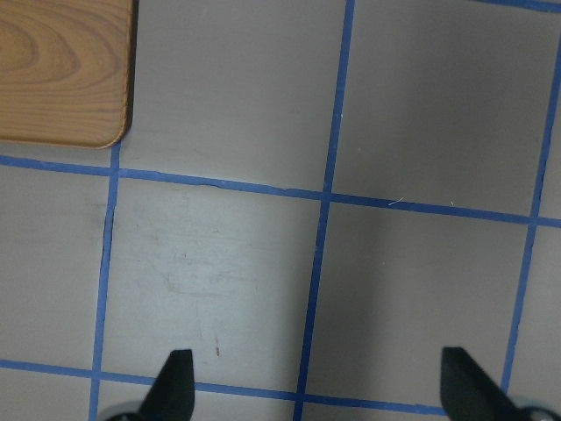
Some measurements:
What's the camera depth reading for the surface at (99, 356)? Tell me briefly. In camera coordinates, the surface at (99, 356) has a depth of 474mm.
Where along the depth axis is the surface at (344, 83), counting from the camera? Tell me briefly. In this image, the depth of the surface at (344, 83) is roughly 454mm.
Along the viewing direction, how far away is the surface at (303, 189)? Tell me briefly. From where the picture was taken, the surface at (303, 189) is about 462mm away.
How far is the surface at (303, 189) from the surface at (230, 267)? Tell me briefly. From the surface at (303, 189) to the surface at (230, 267) it is 124mm.
Determine the distance from the surface at (49, 92) to the surface at (462, 324). Tell me briefly. The distance from the surface at (49, 92) to the surface at (462, 324) is 540mm.
the depth at the surface at (230, 267)? Tell me briefly. The surface at (230, 267) appears at a camera distance of 468mm.
